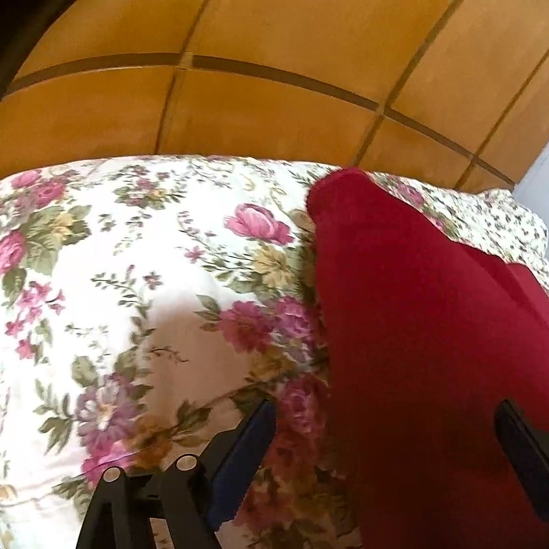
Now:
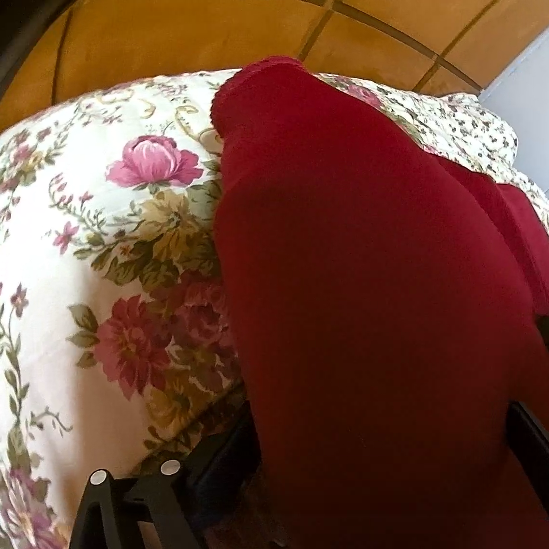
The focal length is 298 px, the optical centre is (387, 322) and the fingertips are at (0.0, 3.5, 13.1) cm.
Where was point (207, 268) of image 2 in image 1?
[300, 297]
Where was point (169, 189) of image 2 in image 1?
[271, 245]
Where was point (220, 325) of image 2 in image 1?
[308, 328]
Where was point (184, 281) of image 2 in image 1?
[285, 301]
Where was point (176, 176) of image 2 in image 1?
[275, 238]
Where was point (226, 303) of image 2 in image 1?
[312, 318]
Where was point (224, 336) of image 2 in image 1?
[310, 335]
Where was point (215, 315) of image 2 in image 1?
[304, 323]
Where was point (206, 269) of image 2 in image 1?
[299, 298]
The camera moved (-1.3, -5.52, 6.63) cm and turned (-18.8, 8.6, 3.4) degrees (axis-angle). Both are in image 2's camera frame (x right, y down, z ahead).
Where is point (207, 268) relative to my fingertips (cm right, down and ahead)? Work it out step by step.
Match in image 1: (300, 297)
Lens distortion: too large to triangulate
Estimated depth: about 12.3 cm
Right of the camera: about -8.7 cm
Down from the camera: about -2.6 cm
Offset = (right, down, depth) - fingertips = (-8.7, -2.6, 12.3) - (0.0, 3.5, 13.1) = (-8.7, -6.1, -0.8) cm
Is that point where the fingertips would close? no
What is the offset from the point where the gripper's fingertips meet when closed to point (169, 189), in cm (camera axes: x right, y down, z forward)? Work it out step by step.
Match in image 1: (271, 245)
Lens distortion: too large to triangulate
Estimated depth: about 12.8 cm
Right of the camera: about -12.9 cm
Down from the camera: about -7.9 cm
Offset = (right, down, depth) - fingertips = (-12.9, -7.9, 12.8) - (0.0, 3.5, 13.1) = (-12.9, -11.4, -0.3) cm
Is that point where the fingertips would close? no
